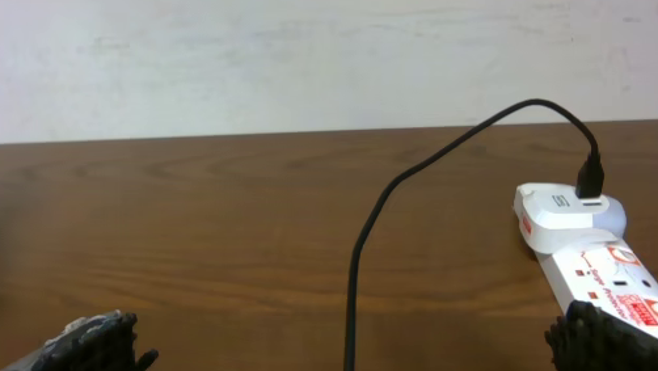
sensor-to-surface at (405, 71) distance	579 millimetres
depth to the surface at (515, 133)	550 millimetres
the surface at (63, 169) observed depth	611 millimetres
